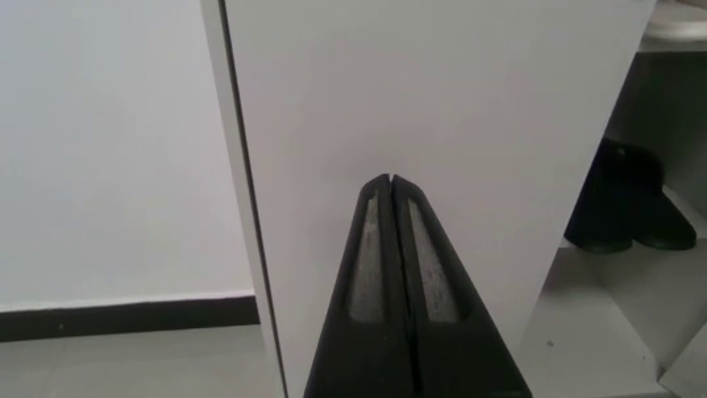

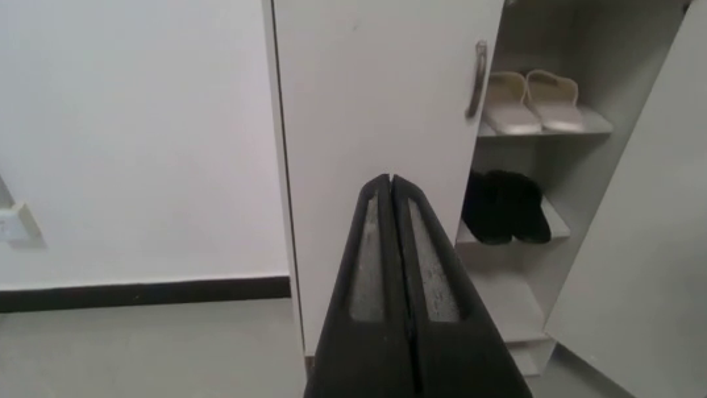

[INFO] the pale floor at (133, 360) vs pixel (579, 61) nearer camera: pixel (579, 61)
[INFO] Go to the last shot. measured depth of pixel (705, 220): 50.5 cm
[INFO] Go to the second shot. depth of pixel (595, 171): 61.6 cm
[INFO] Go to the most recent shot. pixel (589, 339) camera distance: 68.7 cm
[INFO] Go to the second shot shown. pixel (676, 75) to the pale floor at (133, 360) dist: 96.8 cm
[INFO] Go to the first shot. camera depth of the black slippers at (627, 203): 42.5 cm
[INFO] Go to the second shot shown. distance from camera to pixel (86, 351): 84.3 cm
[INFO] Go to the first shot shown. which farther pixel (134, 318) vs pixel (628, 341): pixel (134, 318)
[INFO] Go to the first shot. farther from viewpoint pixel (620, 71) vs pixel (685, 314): pixel (685, 314)
